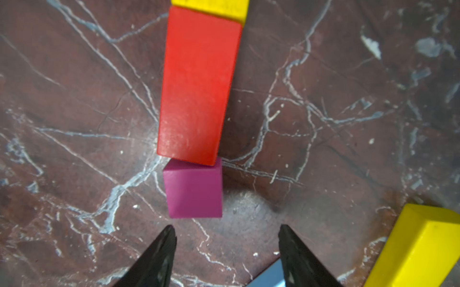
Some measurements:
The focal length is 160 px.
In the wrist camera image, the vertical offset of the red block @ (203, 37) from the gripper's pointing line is 4 inches up.
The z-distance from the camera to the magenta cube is 3 inches.
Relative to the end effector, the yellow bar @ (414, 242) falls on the right.
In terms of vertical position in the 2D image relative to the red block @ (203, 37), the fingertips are further down.
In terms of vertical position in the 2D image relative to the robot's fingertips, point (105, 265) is further down.
